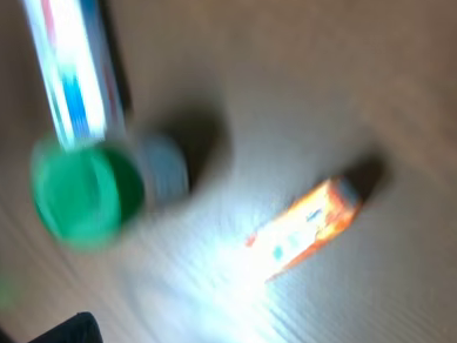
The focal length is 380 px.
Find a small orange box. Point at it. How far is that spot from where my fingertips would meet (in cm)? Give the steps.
Where the fingertips would meet: at (283, 336), depth ≈ 9.5 cm
Small orange box: at (317, 217), depth ≈ 22.3 cm
Forward = object depth − fingertip depth = 22.3 − 9.5 = 12.8 cm
Right of the fingertips ≈ 2.0 cm
Down from the fingertips ≈ -2.3 cm
Straight-line distance = √(forward² + right² + down²) = √(12.8² + 2.0² + (-2.3)²) = 13.2 cm
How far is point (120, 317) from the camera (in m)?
0.35
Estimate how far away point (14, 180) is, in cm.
35.5
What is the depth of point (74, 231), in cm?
23.5
